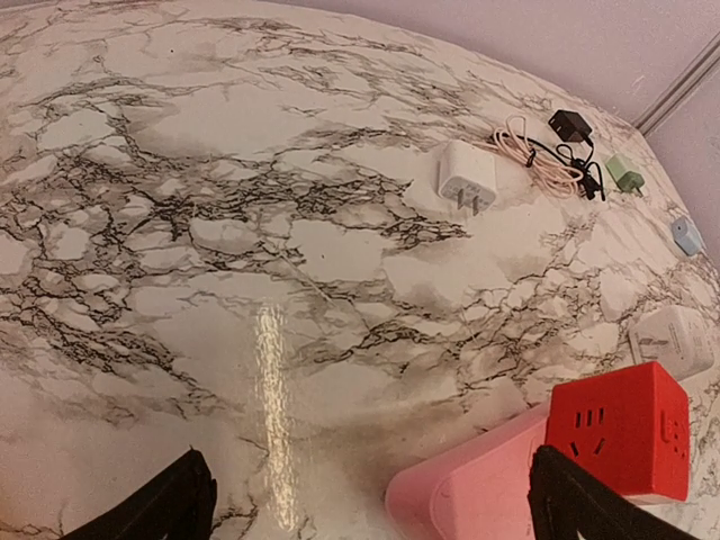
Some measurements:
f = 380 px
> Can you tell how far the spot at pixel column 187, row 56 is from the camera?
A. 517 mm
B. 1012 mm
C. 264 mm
C.
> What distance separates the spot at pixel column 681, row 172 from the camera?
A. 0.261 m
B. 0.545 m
B.
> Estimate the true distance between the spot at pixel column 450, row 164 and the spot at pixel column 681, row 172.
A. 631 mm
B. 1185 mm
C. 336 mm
A.
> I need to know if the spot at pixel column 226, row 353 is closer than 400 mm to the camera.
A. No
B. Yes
B.
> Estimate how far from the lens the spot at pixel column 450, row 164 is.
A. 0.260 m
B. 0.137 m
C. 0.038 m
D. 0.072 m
A.
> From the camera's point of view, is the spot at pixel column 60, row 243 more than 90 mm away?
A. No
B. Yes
B.
